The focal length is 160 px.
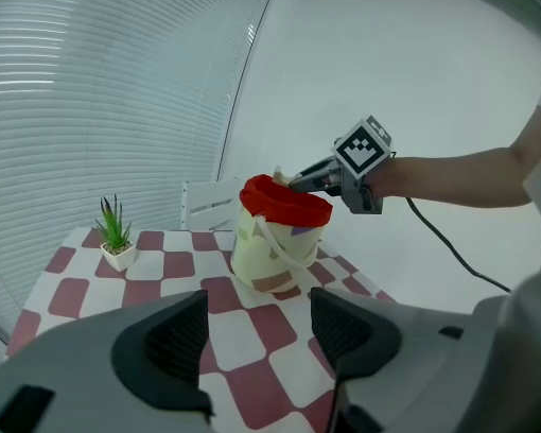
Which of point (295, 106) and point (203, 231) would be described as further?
point (295, 106)

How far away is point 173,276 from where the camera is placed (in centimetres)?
27.4

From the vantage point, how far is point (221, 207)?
81.0 centimetres

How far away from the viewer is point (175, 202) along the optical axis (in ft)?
2.026

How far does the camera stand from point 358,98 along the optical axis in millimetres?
635

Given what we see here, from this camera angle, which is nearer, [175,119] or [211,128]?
[175,119]

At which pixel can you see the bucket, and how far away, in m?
[276,245], 0.267 m

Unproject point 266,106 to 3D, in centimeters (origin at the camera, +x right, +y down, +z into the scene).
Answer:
(-1.5, -62.9, 80.8)

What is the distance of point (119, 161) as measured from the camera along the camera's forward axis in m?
0.363

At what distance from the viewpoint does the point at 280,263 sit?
0.285 metres

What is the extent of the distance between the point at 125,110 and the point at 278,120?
76.2 cm

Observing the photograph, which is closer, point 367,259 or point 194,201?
point 194,201

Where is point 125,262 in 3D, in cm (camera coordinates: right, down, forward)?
(-27.4, 8.9, 23.2)

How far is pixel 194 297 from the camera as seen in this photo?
0.079 meters

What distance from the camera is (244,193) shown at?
287 millimetres

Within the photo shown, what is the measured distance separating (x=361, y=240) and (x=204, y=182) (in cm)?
84.9

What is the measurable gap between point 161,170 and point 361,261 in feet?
3.402

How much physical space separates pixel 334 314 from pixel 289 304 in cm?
26.9
